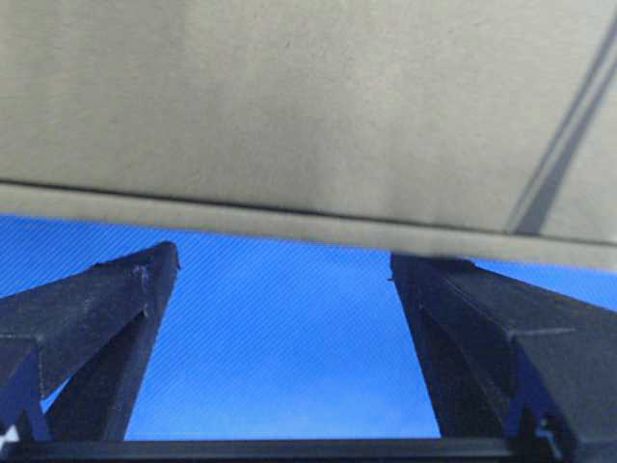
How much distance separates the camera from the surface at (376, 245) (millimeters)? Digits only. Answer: 112
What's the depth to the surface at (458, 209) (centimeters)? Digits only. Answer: 11.4
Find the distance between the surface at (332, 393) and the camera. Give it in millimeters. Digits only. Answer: 193
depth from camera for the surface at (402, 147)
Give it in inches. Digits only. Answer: 4.4
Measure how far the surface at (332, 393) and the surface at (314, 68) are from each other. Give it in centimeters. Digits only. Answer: 11.6
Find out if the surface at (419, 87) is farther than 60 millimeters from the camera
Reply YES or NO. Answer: YES
